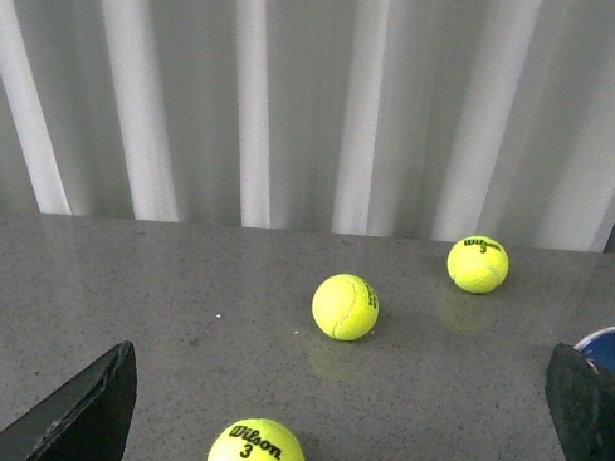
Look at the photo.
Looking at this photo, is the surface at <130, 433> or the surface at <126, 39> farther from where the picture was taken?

the surface at <126, 39>

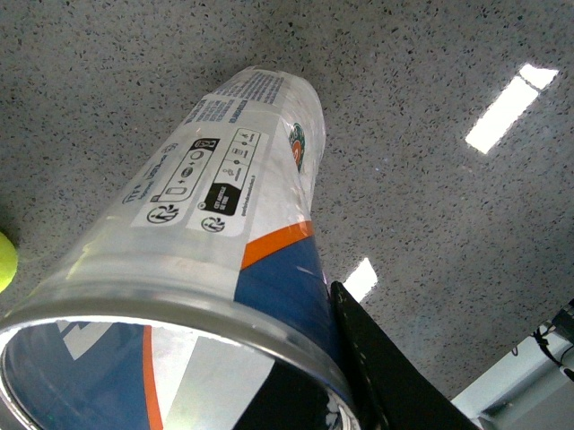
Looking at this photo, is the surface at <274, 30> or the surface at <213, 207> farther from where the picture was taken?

the surface at <274, 30>

